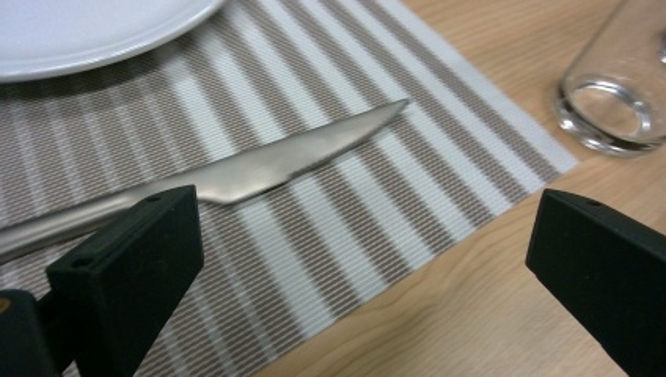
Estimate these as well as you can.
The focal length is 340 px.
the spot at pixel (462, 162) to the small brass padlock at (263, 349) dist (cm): No small brass padlock in view.
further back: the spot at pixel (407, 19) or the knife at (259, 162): spot at pixel (407, 19)
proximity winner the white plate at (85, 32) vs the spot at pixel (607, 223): spot at pixel (607, 223)
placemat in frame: Yep.
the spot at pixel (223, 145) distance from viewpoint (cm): 14.9
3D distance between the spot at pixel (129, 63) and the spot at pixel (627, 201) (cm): 24.6
